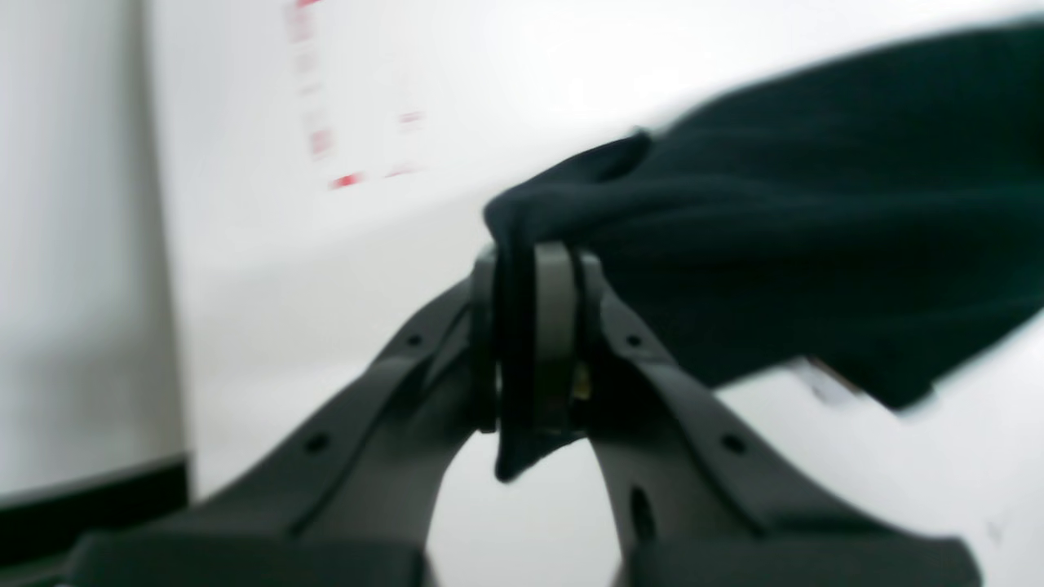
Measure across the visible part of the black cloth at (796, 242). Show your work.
True size ≈ 16.2 cm
Edge pixels: (754, 85), (830, 366)
Apparent size = √((830 - 754)² + (366 - 85)²) = 291 px
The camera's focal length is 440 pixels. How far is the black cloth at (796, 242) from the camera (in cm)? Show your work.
Depth = focal length · true size / apparent size = 440 · 16.2 / 291 = 24.5 cm
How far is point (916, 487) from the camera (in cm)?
23.4
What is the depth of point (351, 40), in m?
0.343
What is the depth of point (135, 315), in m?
0.427
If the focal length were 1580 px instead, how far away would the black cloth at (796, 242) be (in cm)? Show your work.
Depth = focal length · true size / apparent size = 1580 · 16.2 / 291 = 88.0 cm
